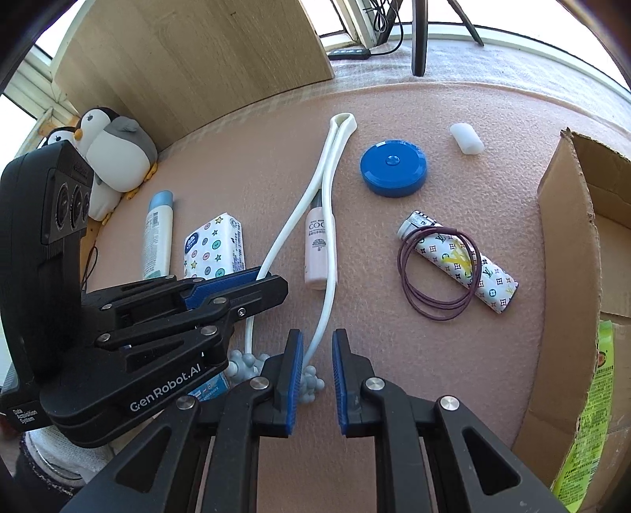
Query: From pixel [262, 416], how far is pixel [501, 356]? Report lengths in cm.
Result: about 13.1 cm
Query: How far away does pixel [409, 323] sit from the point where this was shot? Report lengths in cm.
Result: about 13.4 cm
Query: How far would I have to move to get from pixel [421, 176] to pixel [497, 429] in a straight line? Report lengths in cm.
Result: about 17.1 cm
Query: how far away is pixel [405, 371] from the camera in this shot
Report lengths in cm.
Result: about 12.7 cm
